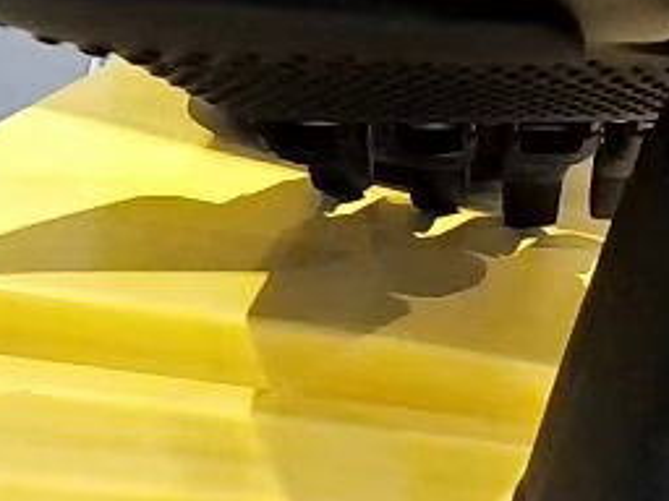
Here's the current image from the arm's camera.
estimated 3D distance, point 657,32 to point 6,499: 0.107 m
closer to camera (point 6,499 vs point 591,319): point 591,319
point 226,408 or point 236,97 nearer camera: point 236,97
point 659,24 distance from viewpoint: 0.060 m
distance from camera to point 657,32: 0.061 m
